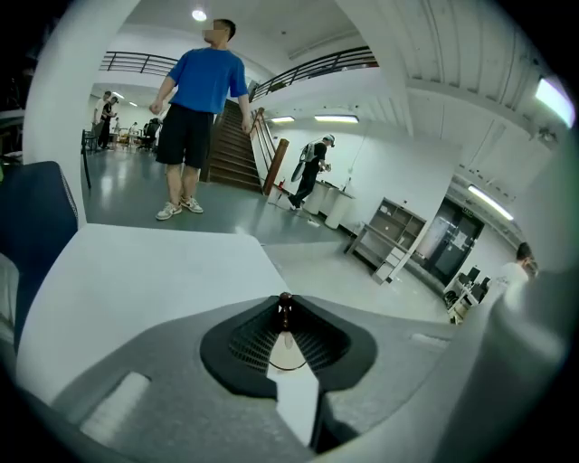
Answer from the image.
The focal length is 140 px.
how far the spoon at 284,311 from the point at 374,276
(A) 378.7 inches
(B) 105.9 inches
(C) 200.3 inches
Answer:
(B)
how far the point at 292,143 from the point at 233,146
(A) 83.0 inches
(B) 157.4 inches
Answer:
(A)
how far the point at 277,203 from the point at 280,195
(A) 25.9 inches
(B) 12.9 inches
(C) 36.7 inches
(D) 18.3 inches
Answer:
(A)
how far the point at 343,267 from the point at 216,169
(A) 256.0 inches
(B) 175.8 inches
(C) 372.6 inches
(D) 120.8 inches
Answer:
(D)
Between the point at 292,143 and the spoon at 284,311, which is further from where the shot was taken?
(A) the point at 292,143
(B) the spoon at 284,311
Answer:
(A)
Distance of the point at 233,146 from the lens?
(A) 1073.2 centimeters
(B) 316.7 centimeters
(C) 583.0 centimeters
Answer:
(B)
